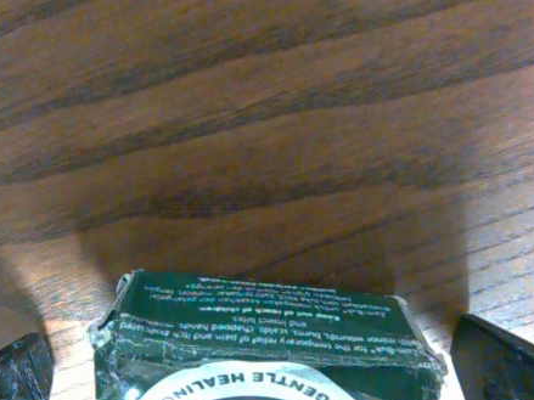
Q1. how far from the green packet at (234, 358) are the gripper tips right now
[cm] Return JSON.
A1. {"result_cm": 3.0}

